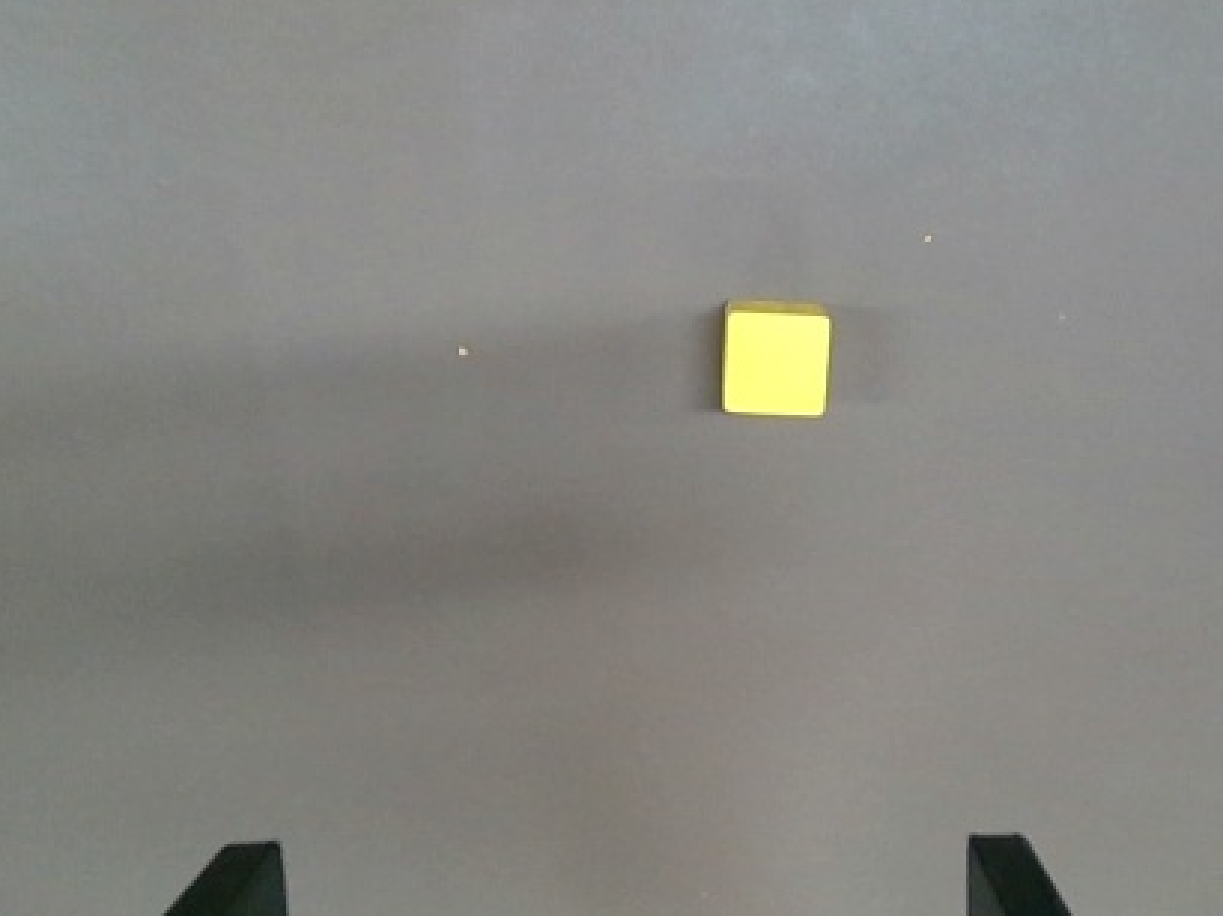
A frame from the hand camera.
**Question:** I'm curious how wide the block is. No need to be exact.
**Answer:** ~49 mm

**Question:** Give me the depth of the block. No need to be exact.
**Answer:** ~554 mm

